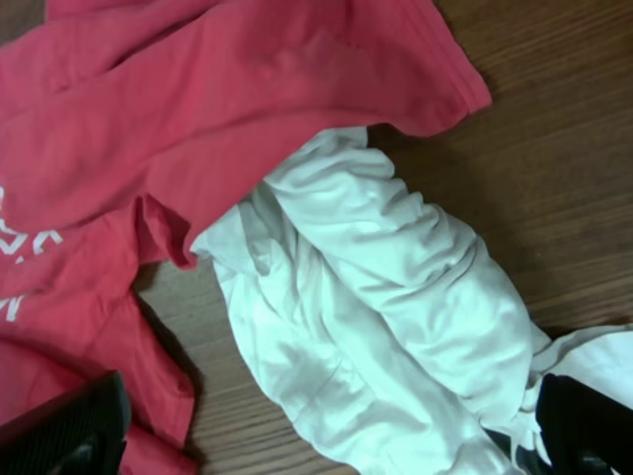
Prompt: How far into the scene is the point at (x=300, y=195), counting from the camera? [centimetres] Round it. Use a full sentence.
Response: The z-distance from the camera to the point at (x=300, y=195) is 22 cm.

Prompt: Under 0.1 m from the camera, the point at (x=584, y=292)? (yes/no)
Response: No

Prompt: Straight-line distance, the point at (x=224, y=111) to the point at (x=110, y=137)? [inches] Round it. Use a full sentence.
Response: The direct distance between the point at (x=224, y=111) and the point at (x=110, y=137) works out to 4 in.

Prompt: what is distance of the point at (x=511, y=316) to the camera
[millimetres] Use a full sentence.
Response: From the lens, the point at (x=511, y=316) is about 210 mm away.

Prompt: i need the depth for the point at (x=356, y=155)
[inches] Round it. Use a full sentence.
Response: The camera sees the point at (x=356, y=155) at a depth of 9 in.

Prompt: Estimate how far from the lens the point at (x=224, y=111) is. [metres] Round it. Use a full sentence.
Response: Looking through the camera, the point at (x=224, y=111) is about 0.25 m away.

